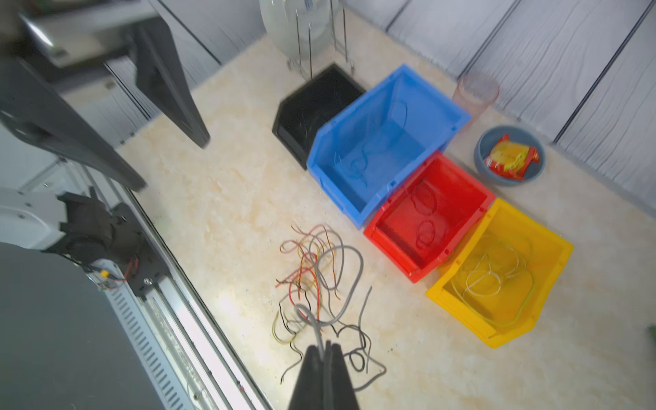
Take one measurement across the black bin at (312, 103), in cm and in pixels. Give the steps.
Actual size ≈ 18.4 cm
Opposite edges: (285, 146), (343, 70)
Size in the image = √((343 − 285)² + (146 − 70)²) = 96 px
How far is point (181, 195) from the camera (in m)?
0.504
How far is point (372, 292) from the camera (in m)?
0.415
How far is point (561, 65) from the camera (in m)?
0.397
